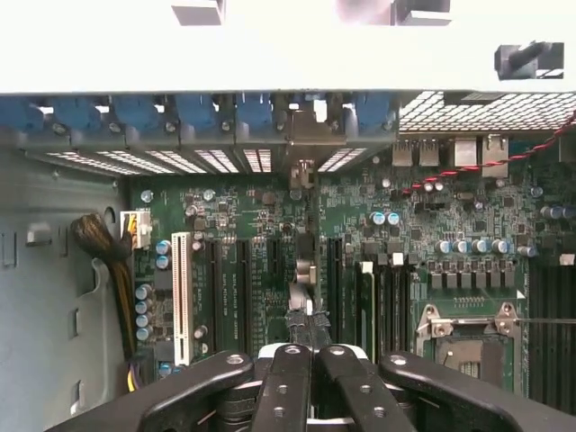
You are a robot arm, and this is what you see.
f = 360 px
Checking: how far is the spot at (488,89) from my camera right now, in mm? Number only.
94
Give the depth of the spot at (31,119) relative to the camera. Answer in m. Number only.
0.12
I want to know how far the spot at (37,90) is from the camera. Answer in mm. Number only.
89
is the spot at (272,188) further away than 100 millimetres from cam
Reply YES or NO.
YES
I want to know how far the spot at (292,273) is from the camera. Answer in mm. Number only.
242
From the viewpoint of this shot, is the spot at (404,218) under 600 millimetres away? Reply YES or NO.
YES
